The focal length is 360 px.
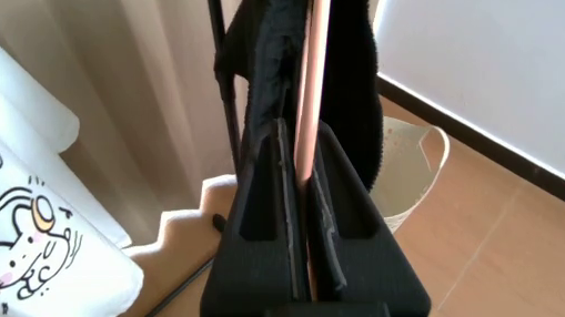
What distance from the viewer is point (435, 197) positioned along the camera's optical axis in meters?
1.371

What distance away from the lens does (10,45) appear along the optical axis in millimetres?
542

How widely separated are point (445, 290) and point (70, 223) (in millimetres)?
1087

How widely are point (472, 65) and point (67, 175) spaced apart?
1314 millimetres

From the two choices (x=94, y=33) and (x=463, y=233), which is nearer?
(x=94, y=33)

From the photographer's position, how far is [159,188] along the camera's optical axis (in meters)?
1.120

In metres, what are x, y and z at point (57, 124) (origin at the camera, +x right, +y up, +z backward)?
(-0.363, 0.055, -0.559)

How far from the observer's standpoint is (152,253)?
1209mm

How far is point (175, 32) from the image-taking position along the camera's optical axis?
2.725 feet

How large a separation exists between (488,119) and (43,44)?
1431 millimetres

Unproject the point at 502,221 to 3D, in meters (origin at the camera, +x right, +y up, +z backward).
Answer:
(0.784, -0.223, -1.328)

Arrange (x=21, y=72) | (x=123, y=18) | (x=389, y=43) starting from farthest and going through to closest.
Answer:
(x=389, y=43) > (x=123, y=18) > (x=21, y=72)

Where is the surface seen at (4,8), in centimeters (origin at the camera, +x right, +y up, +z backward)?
(-42.9, 23.2, -52.4)

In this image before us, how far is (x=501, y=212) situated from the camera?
135.0 centimetres

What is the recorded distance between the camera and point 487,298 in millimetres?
1157

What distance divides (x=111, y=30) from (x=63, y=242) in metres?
0.398

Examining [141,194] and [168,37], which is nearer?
[168,37]

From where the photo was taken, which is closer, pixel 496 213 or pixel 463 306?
pixel 463 306

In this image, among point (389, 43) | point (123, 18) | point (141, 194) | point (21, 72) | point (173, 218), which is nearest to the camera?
point (21, 72)

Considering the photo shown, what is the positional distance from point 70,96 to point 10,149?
27.3 centimetres

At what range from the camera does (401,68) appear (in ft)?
5.031

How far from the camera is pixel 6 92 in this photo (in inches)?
17.99

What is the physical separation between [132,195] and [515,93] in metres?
1.288
